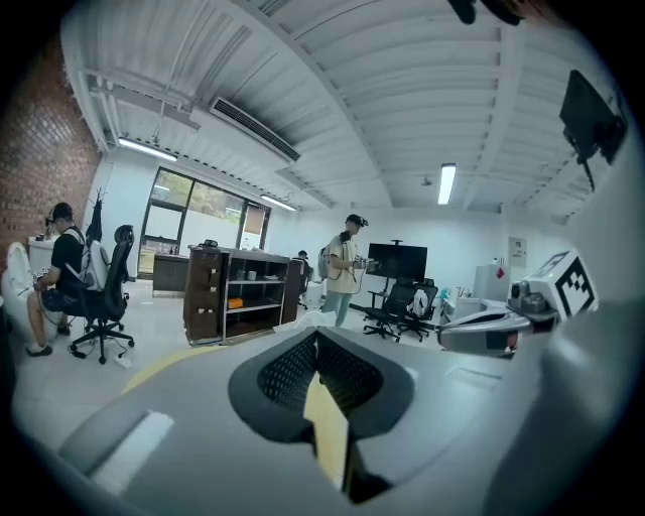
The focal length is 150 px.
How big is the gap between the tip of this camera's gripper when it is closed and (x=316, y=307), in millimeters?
3661

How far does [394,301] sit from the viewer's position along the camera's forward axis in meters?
2.401

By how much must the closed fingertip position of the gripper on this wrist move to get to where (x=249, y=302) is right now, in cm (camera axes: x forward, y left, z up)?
(159.0, 88.5, -50.3)

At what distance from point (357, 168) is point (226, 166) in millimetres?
3046

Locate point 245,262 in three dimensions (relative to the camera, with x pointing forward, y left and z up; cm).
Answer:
(179.9, 96.4, -7.0)

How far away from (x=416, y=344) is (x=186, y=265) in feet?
14.381

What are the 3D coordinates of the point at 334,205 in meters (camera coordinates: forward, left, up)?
(4.537, -0.374, 1.603)

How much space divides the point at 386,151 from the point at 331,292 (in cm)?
226.7

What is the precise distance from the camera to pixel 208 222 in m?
3.523

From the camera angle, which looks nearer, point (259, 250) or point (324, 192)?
point (259, 250)

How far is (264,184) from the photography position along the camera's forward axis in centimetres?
389.7

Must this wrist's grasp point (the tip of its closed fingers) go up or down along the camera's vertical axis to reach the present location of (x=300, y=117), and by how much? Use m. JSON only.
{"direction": "up", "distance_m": 1.928}

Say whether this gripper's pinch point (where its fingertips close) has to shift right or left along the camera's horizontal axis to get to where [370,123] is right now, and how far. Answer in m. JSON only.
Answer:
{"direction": "right", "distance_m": 0.617}

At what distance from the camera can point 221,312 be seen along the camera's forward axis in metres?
1.255

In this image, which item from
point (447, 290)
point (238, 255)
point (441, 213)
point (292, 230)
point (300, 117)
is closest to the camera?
point (238, 255)

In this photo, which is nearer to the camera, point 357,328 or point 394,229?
point 357,328

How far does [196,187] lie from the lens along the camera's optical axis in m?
3.101

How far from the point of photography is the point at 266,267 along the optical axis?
2.076 meters

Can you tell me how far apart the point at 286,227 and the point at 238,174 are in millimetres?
2410

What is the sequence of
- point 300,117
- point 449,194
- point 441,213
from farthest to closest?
1. point 441,213
2. point 449,194
3. point 300,117

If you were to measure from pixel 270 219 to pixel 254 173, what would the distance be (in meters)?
1.914

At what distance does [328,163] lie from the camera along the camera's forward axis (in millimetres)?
2628

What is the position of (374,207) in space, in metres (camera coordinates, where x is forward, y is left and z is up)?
(3.881, -1.416, 1.351)

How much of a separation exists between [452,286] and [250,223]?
18.849ft

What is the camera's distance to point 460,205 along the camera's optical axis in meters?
2.745

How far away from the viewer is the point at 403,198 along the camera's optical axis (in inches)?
128.33

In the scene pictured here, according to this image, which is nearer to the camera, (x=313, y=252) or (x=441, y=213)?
(x=441, y=213)
